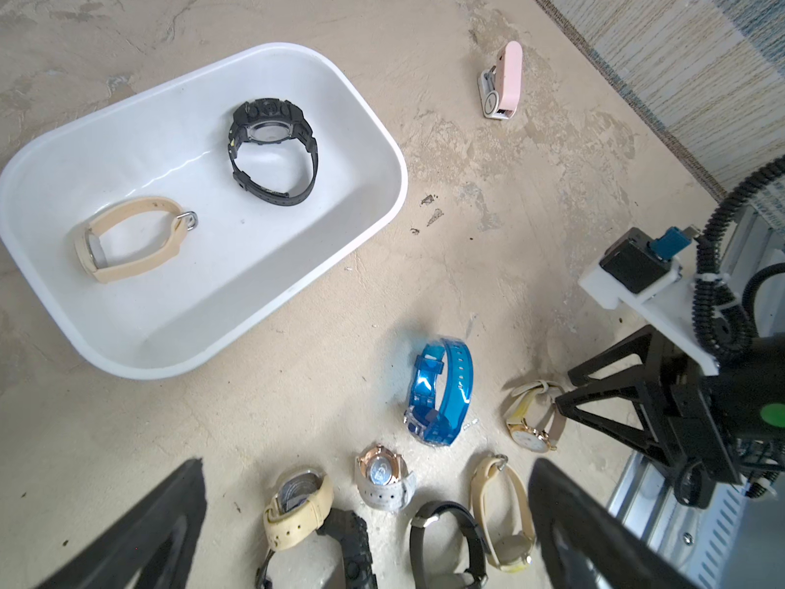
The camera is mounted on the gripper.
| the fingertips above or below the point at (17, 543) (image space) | above |
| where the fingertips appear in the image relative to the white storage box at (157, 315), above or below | below |
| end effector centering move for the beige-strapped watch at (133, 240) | left: 7.1 inches; up: 0.1 inches |
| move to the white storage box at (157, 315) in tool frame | left: 6.1 inches; down: 1.6 inches; forward: 5.8 inches |
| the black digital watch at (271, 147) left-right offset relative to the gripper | left: 3.5 inches |
